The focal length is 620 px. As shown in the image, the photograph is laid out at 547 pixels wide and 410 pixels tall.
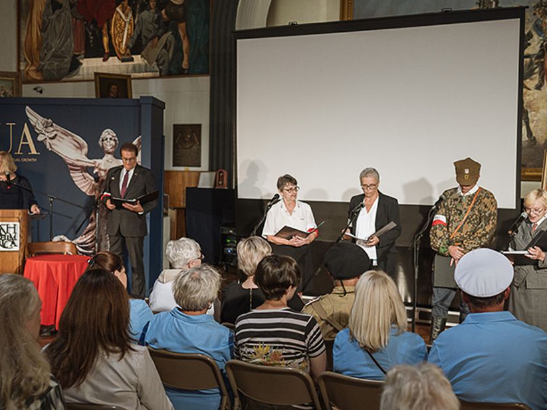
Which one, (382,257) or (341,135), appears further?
(341,135)

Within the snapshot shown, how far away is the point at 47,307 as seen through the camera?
5.40 m

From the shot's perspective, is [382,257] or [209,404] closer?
[209,404]

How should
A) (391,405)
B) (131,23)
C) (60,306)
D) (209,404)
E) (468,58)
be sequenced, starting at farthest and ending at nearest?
(131,23) > (468,58) > (60,306) > (209,404) > (391,405)

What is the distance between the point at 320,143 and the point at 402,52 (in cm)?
138

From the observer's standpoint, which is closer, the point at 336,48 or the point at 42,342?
the point at 42,342

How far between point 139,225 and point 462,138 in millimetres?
3653

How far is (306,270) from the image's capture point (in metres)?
6.48

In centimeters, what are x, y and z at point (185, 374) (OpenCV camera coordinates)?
(-40, 77, 285)

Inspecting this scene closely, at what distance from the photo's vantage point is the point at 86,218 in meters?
7.88

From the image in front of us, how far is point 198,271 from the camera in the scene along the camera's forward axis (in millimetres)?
3072

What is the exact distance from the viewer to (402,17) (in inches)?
274

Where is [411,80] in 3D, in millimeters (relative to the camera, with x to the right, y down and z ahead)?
(1526, -1388, 6958)

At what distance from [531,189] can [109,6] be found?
25.5ft

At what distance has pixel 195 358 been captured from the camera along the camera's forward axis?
109 inches

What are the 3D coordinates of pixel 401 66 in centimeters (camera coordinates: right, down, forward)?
(143, -155, 700)

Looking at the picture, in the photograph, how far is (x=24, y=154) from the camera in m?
7.80

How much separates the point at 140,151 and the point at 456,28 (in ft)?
12.9

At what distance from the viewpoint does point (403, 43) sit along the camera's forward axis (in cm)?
697

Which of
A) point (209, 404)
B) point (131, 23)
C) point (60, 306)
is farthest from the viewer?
point (131, 23)

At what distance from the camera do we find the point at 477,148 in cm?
662

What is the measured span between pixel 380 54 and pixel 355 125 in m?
0.85

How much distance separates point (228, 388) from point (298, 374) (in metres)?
0.72
